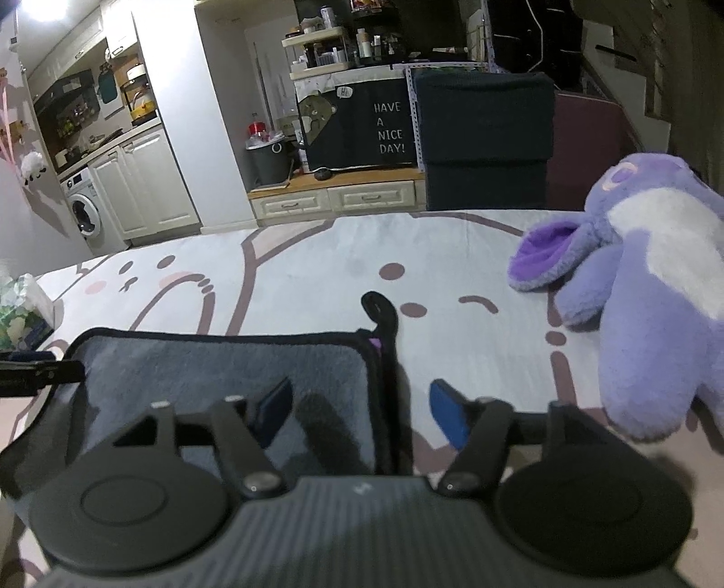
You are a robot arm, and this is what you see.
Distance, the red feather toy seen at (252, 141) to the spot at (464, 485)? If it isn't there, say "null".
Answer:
null
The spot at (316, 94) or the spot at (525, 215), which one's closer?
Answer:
the spot at (525, 215)
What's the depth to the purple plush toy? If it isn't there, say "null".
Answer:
12.4 centimetres
